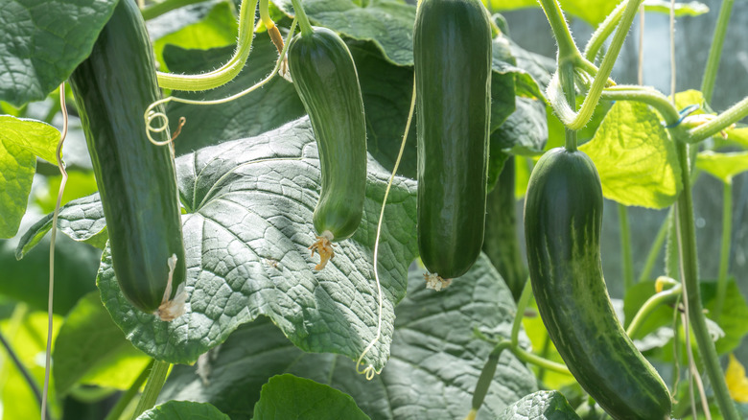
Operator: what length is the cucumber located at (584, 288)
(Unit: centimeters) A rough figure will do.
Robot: 15 centimeters.
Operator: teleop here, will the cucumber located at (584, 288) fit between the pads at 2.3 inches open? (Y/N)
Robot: Y.
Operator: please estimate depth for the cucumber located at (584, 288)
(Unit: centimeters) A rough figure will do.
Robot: 63 centimeters.
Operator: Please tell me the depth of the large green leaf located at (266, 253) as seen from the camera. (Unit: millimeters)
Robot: 698 millimeters.
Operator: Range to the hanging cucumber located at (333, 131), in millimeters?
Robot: 618 millimeters.
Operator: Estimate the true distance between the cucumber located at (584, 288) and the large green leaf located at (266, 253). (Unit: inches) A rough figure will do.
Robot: 8 inches.
